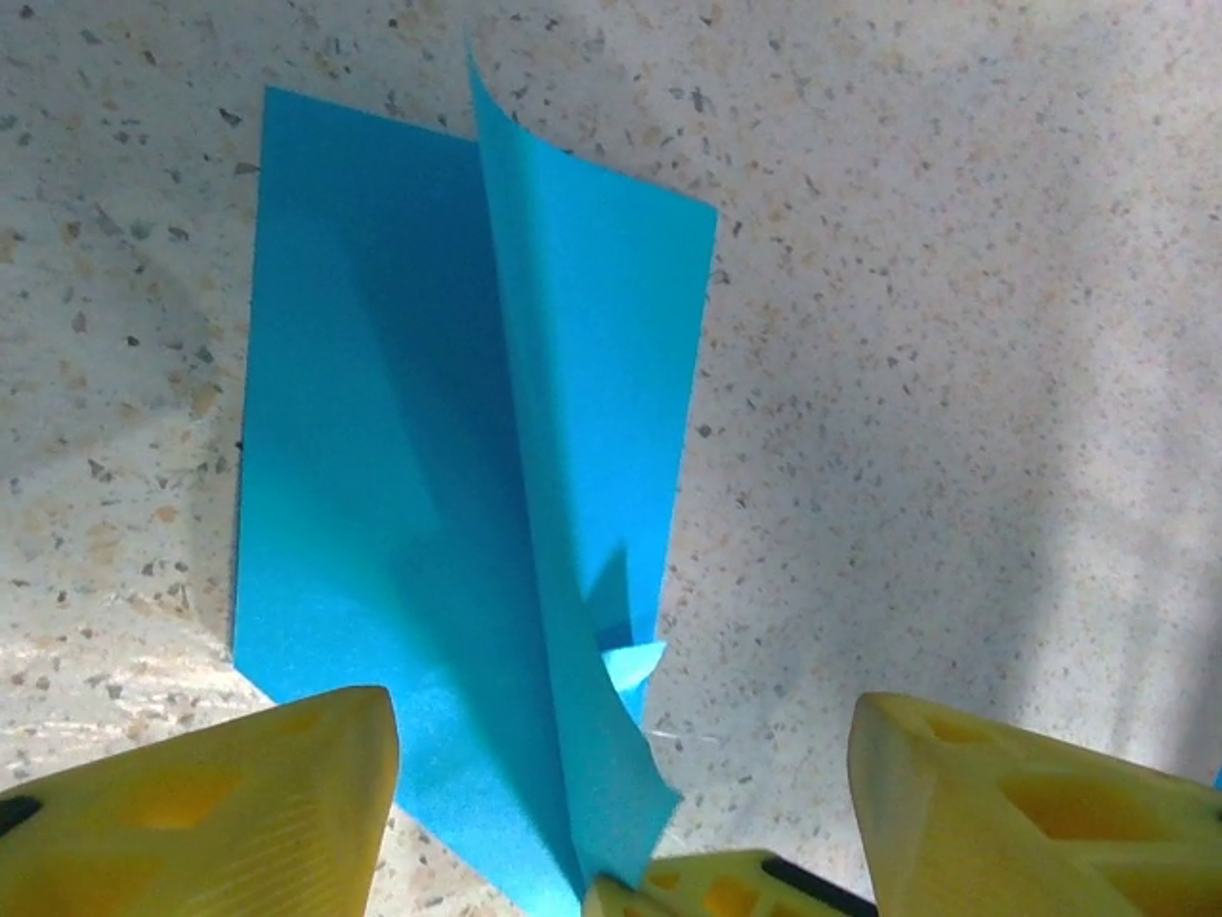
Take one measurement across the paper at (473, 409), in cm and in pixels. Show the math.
True span: about 15.4 cm
Opposite edges: (445, 840), (494, 104)
Span in the image = sqrt((494 - 445)^2 + (840 - 104)^2) = 738 px
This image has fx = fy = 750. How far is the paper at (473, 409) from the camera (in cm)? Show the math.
Distance = focal length * true span / span in the image = 750 * 15.4 / 738 = 15.7 cm
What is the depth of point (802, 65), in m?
0.174
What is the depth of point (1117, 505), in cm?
32.2
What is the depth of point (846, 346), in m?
0.204
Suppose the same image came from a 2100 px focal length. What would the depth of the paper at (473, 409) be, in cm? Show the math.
Distance = focal length * true span / span in the image = 2100 * 15.4 / 738 = 43.8 cm
